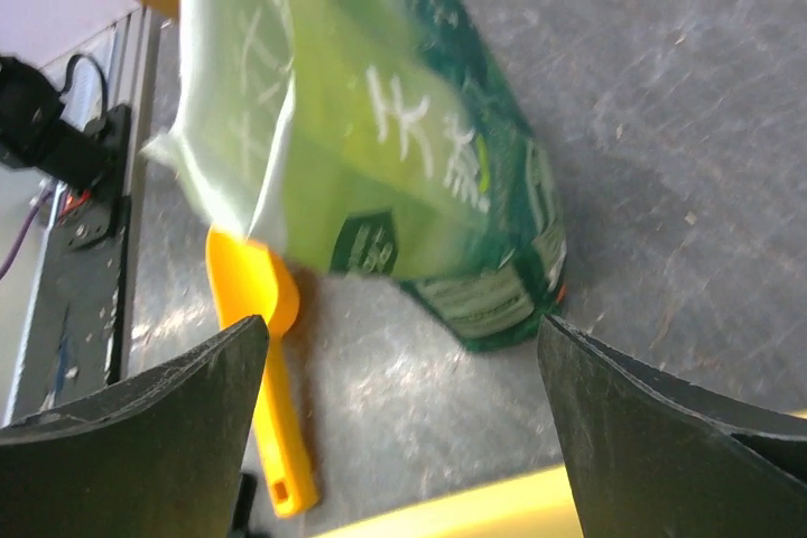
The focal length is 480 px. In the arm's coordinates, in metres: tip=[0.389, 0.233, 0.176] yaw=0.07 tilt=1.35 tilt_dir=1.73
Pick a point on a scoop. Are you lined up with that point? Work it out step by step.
Scoop: at (249, 275)
Where the gripper would land if lowered straight down: (497, 410)
Offset right in the picture ≈ -0.175 m
Offset up in the picture ≈ 0.107 m
Picture right, in the arm's axes = (cos(yaw), sin(yaw)) = (cos(0.07), sin(0.07)) = (0.998, 0.070)
Picture up, in the arm's axes = (-sin(yaw), cos(yaw)) = (-0.070, 0.998)
Move = offset right × picture right + offset up × picture up = -0.175 × (0.998, 0.070) + 0.107 × (-0.070, 0.998) = (-0.182, 0.095) m
Goal = tip + move = (0.389, 0.233) + (-0.182, 0.095) = (0.207, 0.328) m
Length of the move = √((-0.182)² + 0.095²) = 0.205 m
Lined up (within 0.02 m)? 0.205 ≥ 0.02, so no
